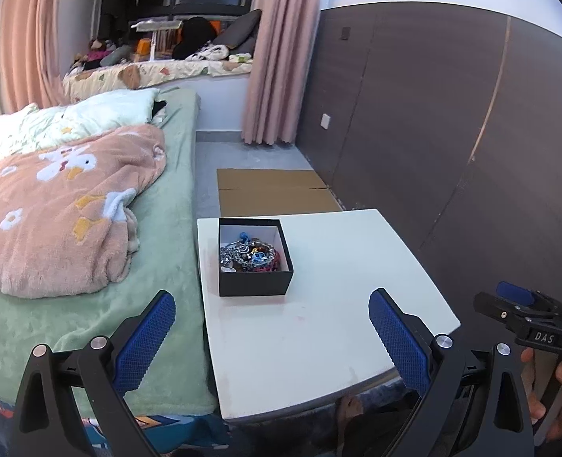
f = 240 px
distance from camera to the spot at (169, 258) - 38.9 centimeters
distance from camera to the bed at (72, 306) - 26.4 centimeters
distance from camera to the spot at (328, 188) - 155.4 centimeters
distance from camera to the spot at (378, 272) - 45.2 centimeters
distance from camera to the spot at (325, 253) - 46.8 centimeters
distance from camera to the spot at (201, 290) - 37.3 centimeters
